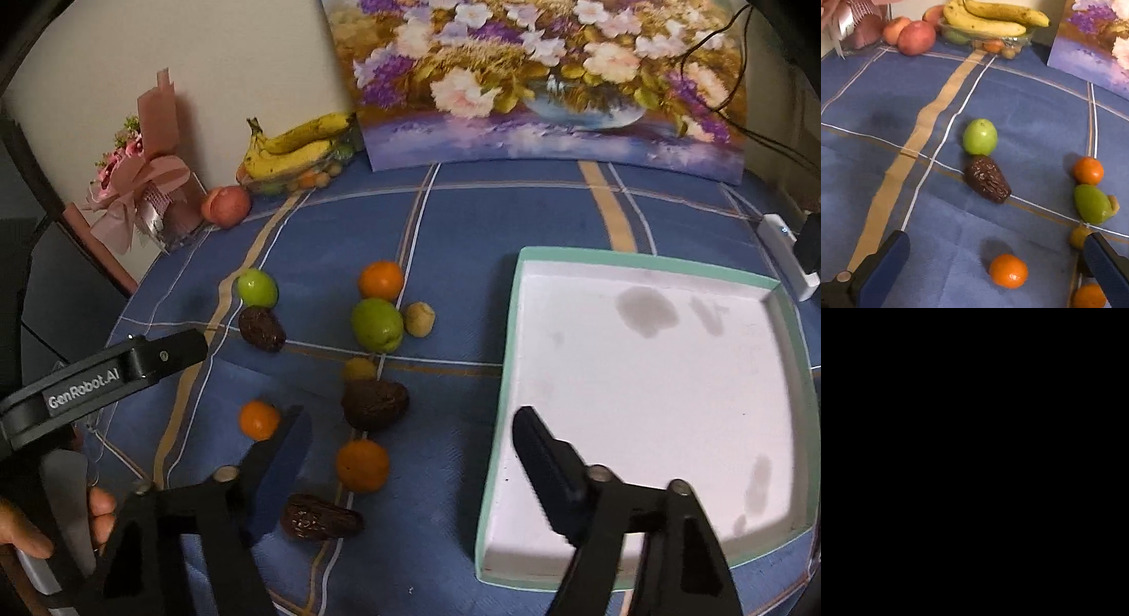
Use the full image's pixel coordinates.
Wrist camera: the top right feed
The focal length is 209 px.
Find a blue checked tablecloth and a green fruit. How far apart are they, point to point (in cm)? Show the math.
Blue checked tablecloth: pixel (821, 169), depth ≈ 21.1 cm
Green fruit: pixel (980, 137), depth ≈ 21.8 cm
Difference across the image ≈ 22.1 cm
Depth difference = 21.8 − 21.1 = 0.7 cm
Straight-line distance = √(difference across the image² + depth difference²) = √(22.1² + 0.7²) = 22.1 cm
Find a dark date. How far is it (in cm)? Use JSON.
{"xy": [987, 180], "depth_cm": 21.2}
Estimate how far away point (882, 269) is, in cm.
7.2
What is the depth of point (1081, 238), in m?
0.198
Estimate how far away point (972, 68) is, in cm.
33.3
